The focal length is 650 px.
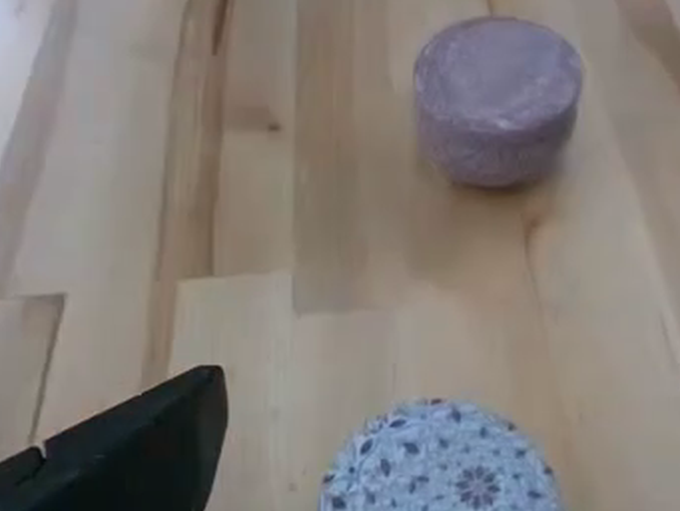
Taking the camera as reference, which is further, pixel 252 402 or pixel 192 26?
pixel 192 26

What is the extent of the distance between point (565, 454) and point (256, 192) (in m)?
0.154

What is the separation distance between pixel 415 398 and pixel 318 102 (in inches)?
5.66

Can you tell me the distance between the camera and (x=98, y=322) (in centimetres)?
24.3

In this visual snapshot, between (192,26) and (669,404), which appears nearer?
(669,404)

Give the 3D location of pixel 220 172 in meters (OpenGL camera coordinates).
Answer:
(-0.049, 0.034, -0.275)

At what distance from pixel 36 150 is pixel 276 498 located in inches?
7.59

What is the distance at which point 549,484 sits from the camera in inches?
5.94

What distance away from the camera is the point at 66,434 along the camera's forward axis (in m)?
0.081

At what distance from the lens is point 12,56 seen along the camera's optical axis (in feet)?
1.107

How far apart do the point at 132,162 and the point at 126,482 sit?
22.7cm

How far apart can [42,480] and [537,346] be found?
0.173 metres

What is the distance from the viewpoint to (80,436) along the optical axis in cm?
8.0

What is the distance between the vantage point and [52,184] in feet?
0.937

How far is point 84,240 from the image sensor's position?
0.266m

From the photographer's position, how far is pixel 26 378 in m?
0.234

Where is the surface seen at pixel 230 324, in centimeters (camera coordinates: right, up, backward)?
(-3.8, -2.5, -23.4)

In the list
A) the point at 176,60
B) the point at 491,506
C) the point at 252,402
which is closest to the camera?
the point at 491,506

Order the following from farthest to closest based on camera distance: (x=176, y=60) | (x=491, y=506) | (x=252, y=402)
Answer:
(x=176, y=60) → (x=252, y=402) → (x=491, y=506)

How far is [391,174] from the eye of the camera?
0.261 meters

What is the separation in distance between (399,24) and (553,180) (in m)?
0.115

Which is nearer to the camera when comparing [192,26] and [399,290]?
[399,290]

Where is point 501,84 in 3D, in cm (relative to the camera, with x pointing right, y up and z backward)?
(5.7, 6.0, -22.6)
